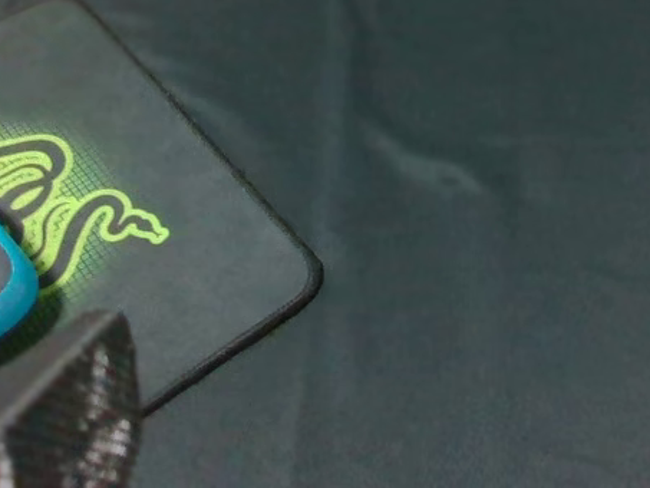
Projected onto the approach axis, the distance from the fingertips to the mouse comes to twenty-three centimetres.
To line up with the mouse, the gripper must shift left.
